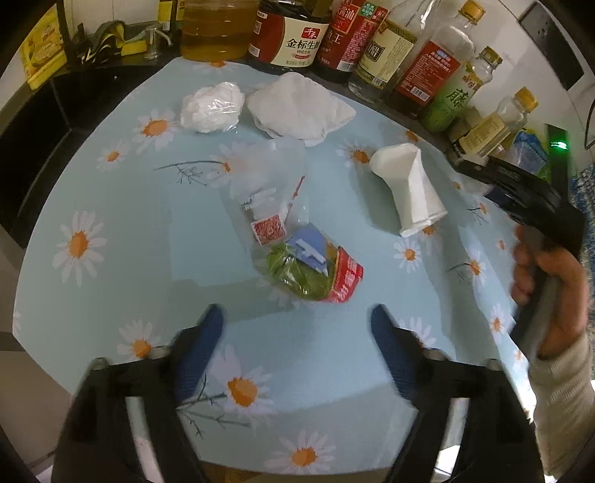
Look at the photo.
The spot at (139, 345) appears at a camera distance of 4.7 in.
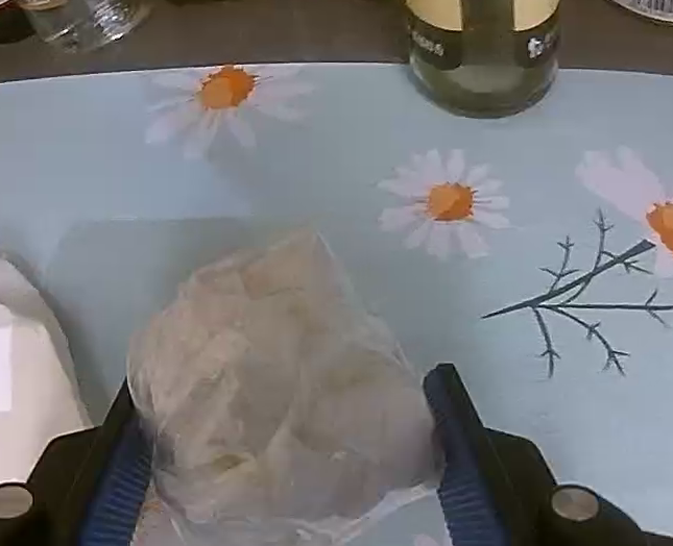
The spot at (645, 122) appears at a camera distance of 7.9 in.
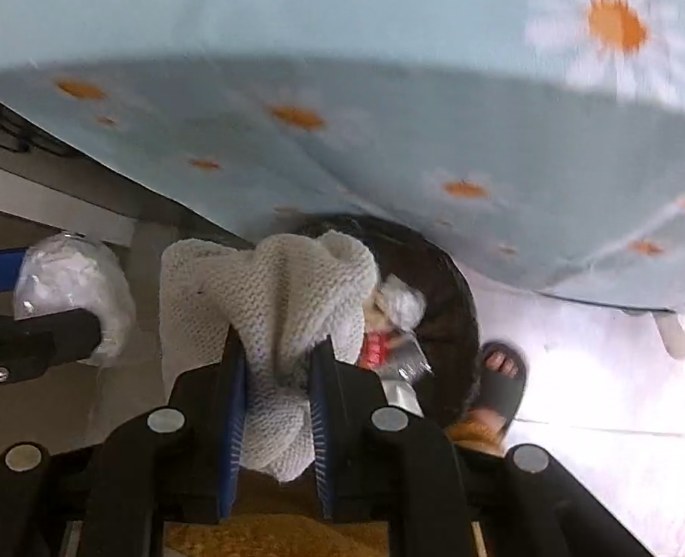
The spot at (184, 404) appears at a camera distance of 3.3 in.
